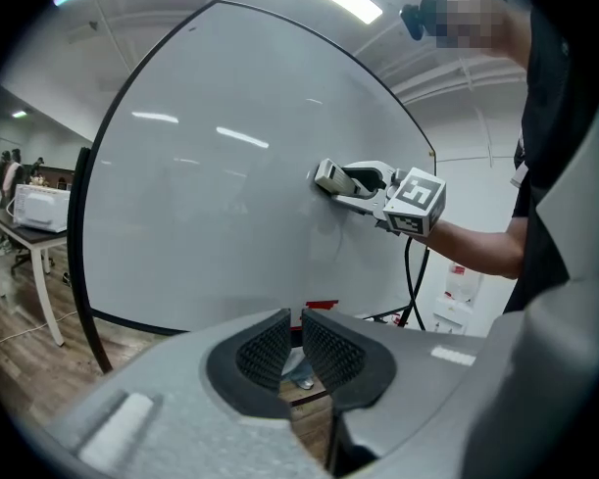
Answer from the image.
Input: Looking at this photo, what's the depth of the point at x=240, y=156? (in centimetres) Just the number.
Output: 23.9
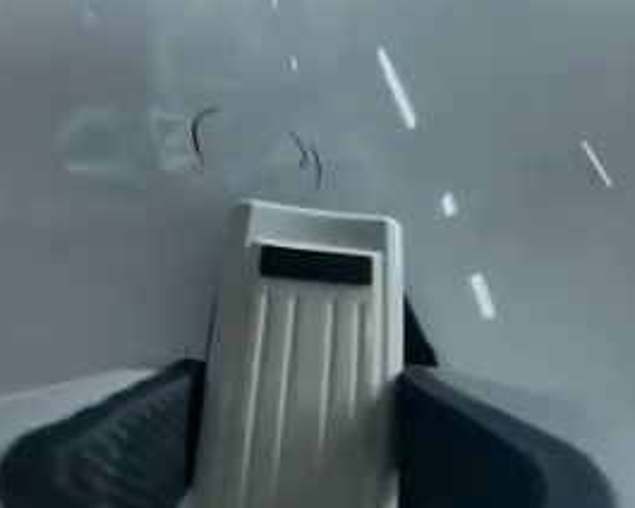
Input: Looking at this photo, what's the depth of the point at x=542, y=389? (in centimetres) Just the number.
Output: 13.7
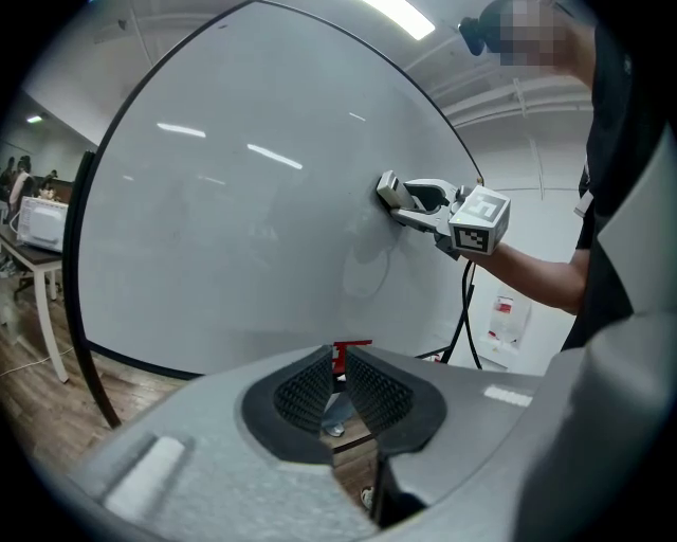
Input: Looking at this photo, what's the depth of the point at x=420, y=226? (in centimetres) Just the number.
Output: 27.3
